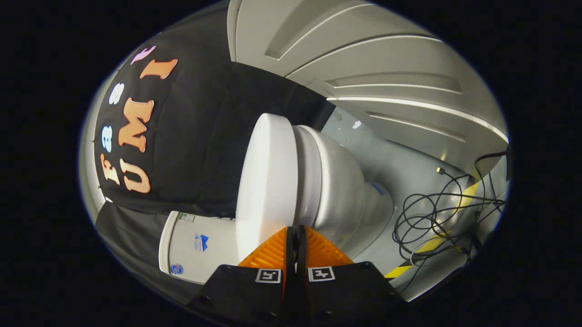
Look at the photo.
### Is the gap between the camera and the grey floor at (400, 158) smaller than 17 centimetres? Reply YES or NO.
NO

### The spot at (216, 167) is how far from the camera? I need it in cm.
104.9

### Tell me the distance from the camera to the spot at (268, 262). I need it in cm.
7.8

### For this image, is the camera closer to the spot at (220, 76) or not, when compared with the spot at (186, 177)? Reply YES or NO.
YES

